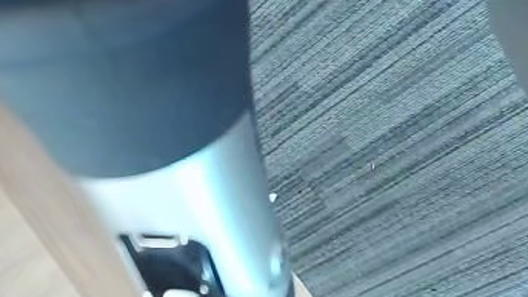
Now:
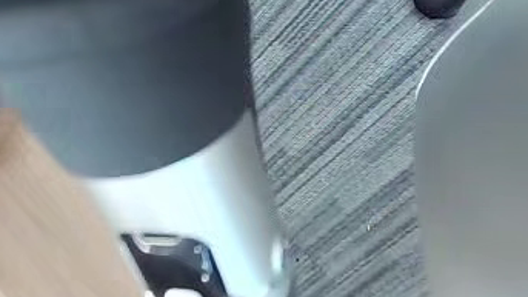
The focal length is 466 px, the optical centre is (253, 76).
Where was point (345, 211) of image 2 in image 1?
[352, 149]
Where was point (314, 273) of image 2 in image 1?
[315, 205]
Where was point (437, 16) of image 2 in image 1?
out of view
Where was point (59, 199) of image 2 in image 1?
hidden
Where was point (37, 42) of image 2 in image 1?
on the gripper
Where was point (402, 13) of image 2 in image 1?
out of view
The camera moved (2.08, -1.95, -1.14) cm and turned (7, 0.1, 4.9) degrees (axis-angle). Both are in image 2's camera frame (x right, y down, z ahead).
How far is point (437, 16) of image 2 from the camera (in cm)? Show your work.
Match in image 1: out of view, so can't triangulate
Estimated depth ≈ 56.9 cm
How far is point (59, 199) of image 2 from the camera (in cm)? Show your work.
Match in image 1: hidden, so can't triangulate
Estimated depth ≈ 74.2 cm
